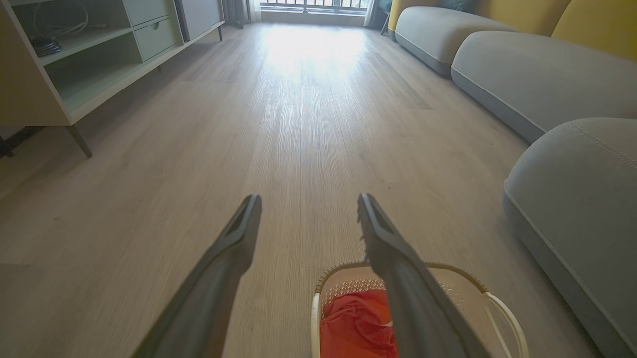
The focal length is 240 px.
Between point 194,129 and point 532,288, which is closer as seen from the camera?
point 532,288

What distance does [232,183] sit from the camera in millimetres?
815

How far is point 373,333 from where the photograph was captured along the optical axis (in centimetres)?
43.3

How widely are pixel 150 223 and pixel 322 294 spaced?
0.551 m

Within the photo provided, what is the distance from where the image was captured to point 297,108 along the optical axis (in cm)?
125.9

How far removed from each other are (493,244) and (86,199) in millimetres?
1211

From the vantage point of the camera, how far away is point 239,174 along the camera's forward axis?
2.782ft

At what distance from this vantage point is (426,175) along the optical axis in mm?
879

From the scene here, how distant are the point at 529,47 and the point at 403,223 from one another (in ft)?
3.542

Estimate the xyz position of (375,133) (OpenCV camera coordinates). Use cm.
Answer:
(26.9, -17.0, 109.3)

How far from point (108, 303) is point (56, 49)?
82.5cm

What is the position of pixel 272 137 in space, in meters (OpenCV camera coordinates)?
(-0.184, -0.144, 1.039)

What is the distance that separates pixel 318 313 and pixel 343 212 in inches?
15.08

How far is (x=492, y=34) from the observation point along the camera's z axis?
130.7cm

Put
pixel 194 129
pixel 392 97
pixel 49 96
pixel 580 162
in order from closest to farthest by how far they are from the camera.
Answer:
pixel 580 162, pixel 49 96, pixel 194 129, pixel 392 97

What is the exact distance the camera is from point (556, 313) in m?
0.515

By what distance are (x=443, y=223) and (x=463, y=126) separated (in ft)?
2.288

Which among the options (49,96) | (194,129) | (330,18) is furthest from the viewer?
(330,18)

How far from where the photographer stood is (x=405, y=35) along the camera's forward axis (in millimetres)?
2199

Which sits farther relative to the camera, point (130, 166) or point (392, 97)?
point (392, 97)

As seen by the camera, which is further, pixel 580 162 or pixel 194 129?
pixel 194 129

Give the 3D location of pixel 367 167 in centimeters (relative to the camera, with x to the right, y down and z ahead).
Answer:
(19.0, -1.3, 90.1)

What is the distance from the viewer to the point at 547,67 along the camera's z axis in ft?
3.061
